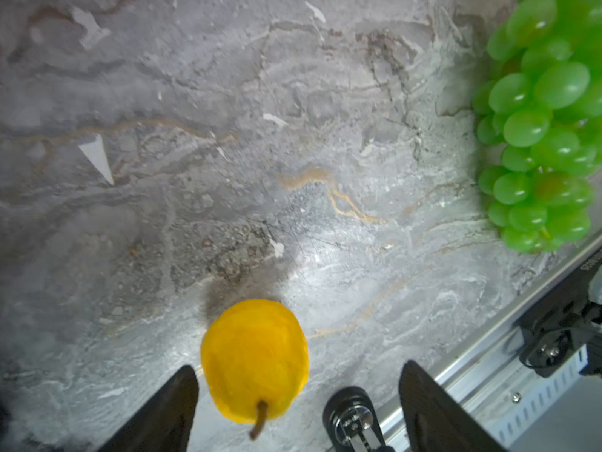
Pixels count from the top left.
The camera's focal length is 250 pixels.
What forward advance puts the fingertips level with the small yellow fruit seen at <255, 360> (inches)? 0.3
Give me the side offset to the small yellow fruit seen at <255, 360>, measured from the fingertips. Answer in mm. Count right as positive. -16
